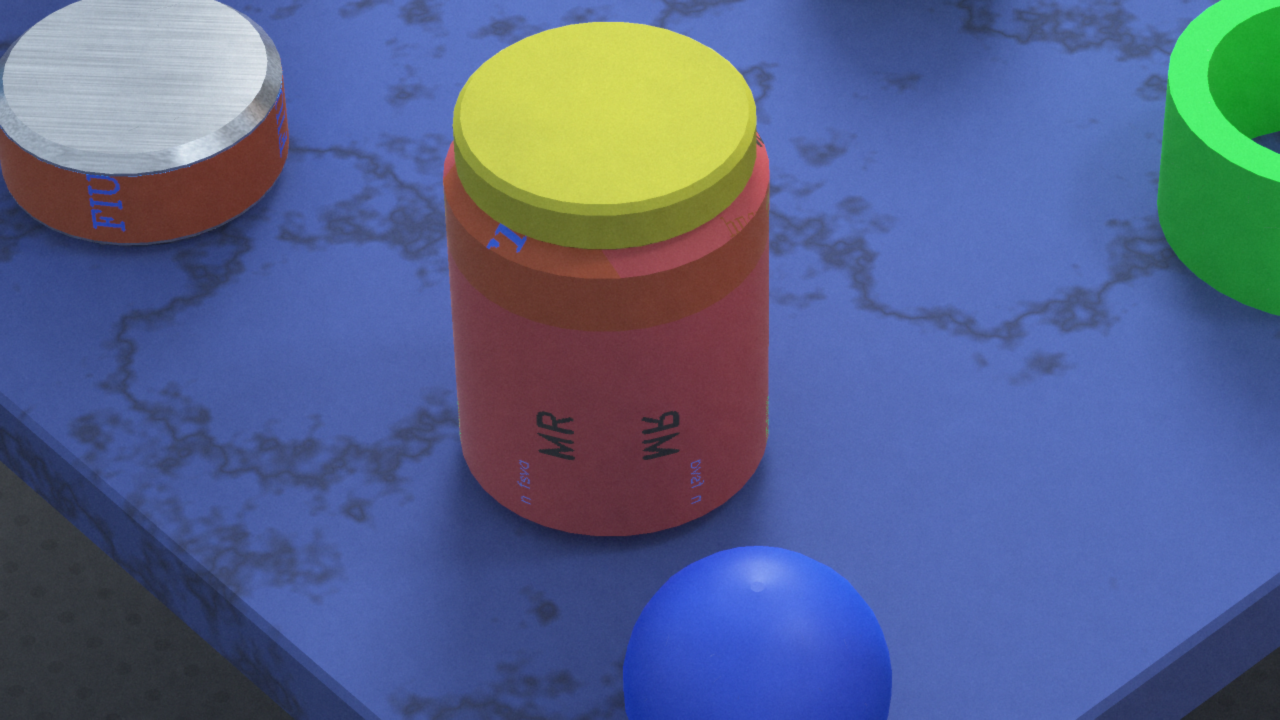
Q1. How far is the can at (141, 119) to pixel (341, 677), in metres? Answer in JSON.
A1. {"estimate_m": 0.20}

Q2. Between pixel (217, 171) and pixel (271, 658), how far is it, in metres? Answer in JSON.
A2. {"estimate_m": 0.16}

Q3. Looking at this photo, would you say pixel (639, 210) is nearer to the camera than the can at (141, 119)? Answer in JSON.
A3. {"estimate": true}

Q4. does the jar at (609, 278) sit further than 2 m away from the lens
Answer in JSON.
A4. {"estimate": false}

